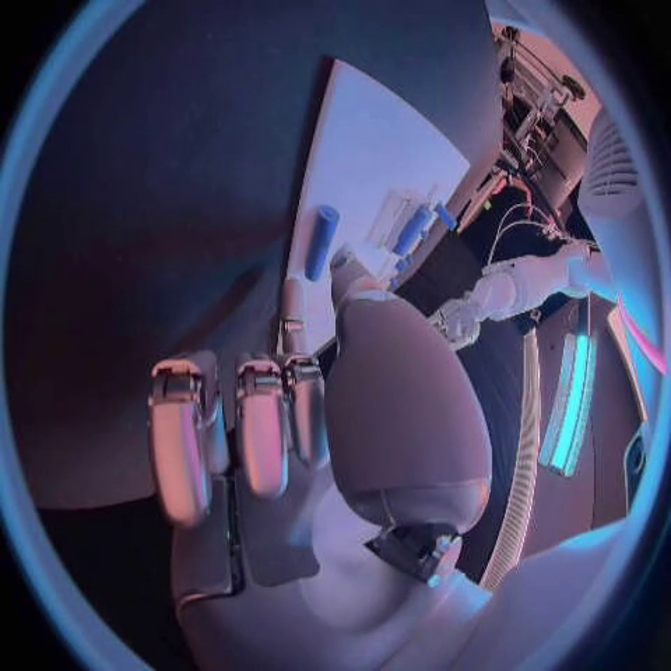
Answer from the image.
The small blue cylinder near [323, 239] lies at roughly 121 millimeters from the camera.
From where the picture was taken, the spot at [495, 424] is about 1223 millimeters away.
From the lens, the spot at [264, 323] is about 181 millimeters away.
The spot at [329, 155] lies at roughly 90 millimeters from the camera.
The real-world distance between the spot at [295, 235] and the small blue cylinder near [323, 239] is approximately 19 millimeters.
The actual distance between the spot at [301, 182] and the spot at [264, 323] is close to 116 millimeters.
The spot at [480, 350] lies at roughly 1423 millimeters from the camera.
